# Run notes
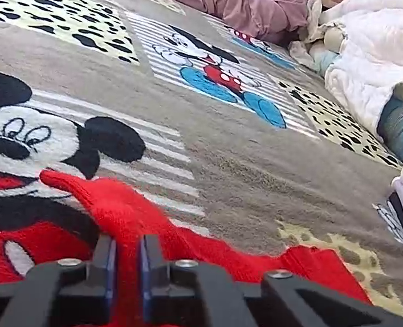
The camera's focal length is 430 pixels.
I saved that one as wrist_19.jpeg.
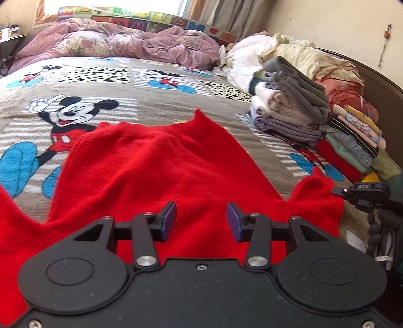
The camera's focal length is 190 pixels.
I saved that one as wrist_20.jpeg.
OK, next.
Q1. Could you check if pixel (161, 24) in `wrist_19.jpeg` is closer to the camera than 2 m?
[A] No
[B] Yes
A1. B

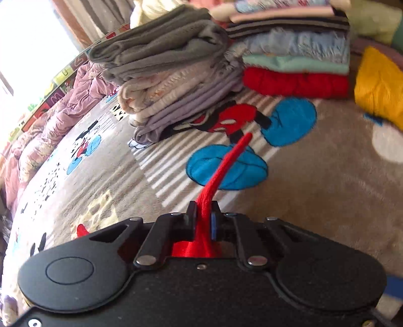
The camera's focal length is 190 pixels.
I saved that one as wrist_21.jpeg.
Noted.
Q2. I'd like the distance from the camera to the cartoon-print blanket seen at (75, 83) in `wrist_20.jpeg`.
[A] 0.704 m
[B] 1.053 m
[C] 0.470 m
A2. C

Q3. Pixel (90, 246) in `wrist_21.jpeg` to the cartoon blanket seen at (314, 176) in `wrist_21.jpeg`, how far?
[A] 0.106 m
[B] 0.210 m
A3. B

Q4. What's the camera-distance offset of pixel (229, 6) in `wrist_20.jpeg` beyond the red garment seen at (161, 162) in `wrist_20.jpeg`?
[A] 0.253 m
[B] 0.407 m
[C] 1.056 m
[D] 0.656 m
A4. C

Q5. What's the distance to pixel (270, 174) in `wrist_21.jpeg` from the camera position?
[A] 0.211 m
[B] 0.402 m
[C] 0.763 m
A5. A

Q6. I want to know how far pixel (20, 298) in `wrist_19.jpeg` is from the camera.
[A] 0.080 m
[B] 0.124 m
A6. A

